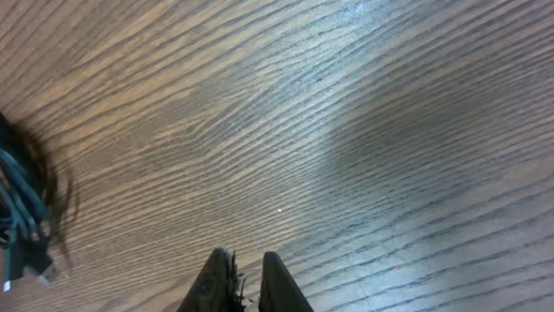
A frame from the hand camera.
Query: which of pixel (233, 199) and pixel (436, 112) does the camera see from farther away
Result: Pixel (233, 199).
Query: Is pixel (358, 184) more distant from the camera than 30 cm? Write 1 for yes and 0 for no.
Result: 0
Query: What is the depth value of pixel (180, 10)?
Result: About 19.4 cm.
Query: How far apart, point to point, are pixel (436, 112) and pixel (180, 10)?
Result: About 14.9 cm.
